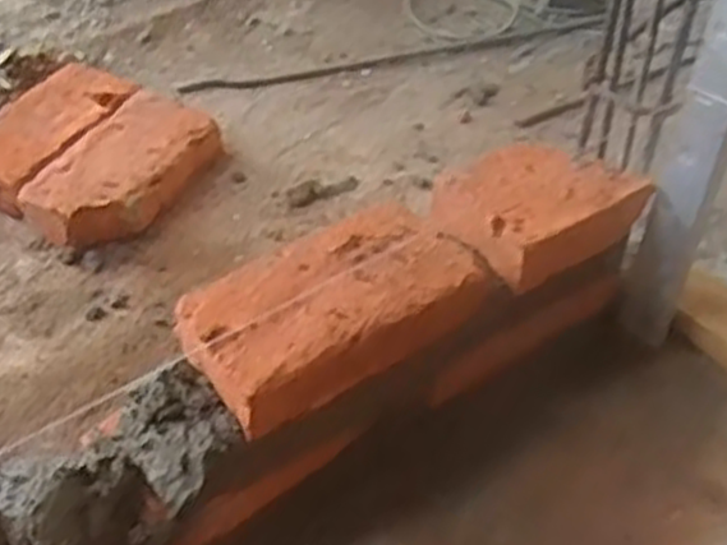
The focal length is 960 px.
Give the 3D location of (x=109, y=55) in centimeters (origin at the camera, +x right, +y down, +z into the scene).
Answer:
(-29.4, -25.1, 109.7)

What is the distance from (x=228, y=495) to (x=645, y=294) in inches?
15.44

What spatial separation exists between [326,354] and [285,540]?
0.513 ft

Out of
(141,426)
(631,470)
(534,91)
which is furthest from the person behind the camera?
(534,91)

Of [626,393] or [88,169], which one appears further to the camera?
[88,169]

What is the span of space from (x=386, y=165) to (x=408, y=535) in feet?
1.36

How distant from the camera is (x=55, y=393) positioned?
772mm

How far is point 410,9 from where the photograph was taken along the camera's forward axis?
1.17 metres

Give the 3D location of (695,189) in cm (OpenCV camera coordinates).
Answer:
(23.7, -5.9, 70.3)

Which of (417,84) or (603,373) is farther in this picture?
(417,84)

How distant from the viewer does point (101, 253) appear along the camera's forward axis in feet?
2.92

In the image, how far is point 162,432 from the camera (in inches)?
24.09

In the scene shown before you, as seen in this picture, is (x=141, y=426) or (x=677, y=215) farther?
(x=677, y=215)

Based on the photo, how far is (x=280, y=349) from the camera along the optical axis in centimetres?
60.5

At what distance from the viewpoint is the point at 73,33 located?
1105 millimetres

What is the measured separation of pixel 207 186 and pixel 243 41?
25.5 cm

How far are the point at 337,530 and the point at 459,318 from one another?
0.17 metres

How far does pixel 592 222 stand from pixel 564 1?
0.55 metres

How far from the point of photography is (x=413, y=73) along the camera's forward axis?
1085mm

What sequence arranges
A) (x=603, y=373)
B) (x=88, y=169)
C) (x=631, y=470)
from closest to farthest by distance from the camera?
(x=631, y=470), (x=603, y=373), (x=88, y=169)

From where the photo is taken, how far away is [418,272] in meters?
0.66

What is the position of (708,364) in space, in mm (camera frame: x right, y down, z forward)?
(280, 75, 801)

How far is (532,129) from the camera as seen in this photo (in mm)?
1017
